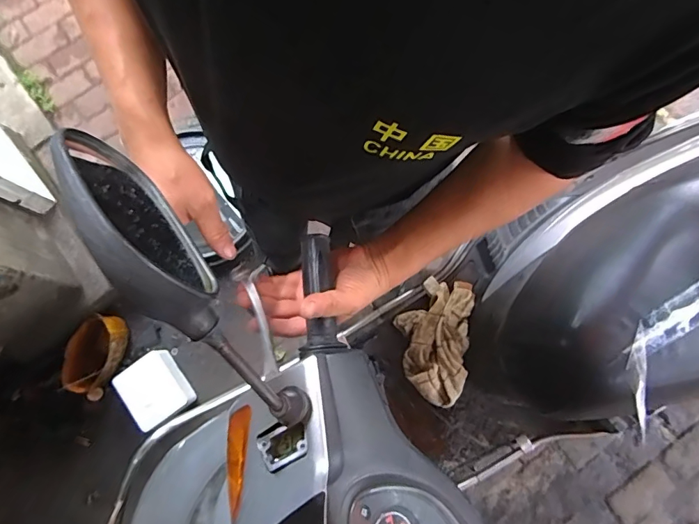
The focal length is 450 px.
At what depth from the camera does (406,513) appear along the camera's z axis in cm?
37.8

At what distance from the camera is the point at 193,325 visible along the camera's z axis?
0.938 ft

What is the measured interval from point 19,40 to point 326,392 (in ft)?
5.830

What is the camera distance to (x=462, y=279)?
1045 mm

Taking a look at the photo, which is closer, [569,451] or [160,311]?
[160,311]

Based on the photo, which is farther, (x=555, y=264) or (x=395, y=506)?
(x=555, y=264)

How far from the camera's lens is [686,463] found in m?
1.277

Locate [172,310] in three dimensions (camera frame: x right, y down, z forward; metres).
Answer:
(-0.106, 0.029, 0.269)

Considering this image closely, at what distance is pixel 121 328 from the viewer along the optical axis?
1382mm

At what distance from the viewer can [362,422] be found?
0.390m

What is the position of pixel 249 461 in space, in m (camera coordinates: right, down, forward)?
(-0.089, 0.179, 0.402)

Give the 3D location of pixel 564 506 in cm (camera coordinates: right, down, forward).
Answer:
(61.9, 70.5, 129.4)

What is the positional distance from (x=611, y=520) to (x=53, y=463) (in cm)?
163.9

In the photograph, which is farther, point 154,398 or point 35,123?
point 35,123

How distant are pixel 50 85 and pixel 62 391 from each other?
103.4 centimetres

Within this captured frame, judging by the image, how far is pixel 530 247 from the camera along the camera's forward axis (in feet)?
3.072

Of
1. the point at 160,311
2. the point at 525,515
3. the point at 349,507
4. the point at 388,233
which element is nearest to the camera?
the point at 160,311

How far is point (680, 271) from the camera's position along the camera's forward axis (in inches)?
26.07

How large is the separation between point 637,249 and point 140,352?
1.360 meters

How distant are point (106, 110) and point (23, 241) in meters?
0.645

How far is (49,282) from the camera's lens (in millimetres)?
1169

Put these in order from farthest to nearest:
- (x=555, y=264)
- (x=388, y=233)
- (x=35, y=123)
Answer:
(x=35, y=123), (x=555, y=264), (x=388, y=233)

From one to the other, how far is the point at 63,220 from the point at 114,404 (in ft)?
1.869
